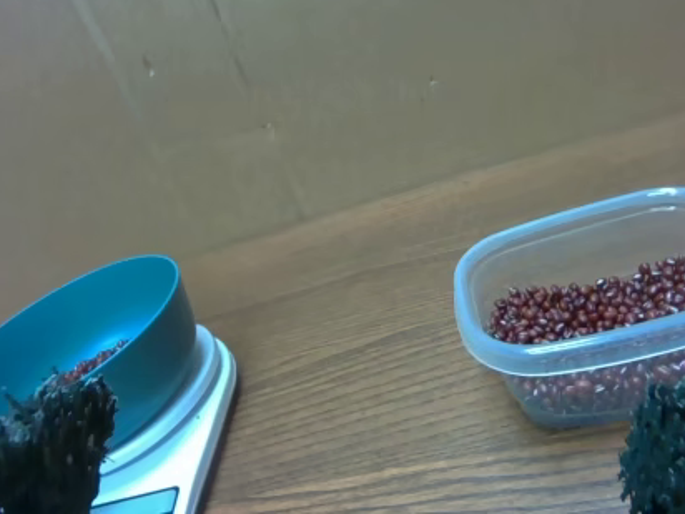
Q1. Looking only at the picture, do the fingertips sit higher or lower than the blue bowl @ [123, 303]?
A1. lower

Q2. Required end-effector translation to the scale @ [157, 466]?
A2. left: 138 mm, down: 213 mm, forward: 166 mm

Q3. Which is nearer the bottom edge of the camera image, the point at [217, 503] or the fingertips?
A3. the point at [217, 503]

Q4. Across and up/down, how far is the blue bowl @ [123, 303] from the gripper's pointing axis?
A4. left: 208 mm, down: 180 mm

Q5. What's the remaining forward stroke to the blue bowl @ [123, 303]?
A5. 296 mm

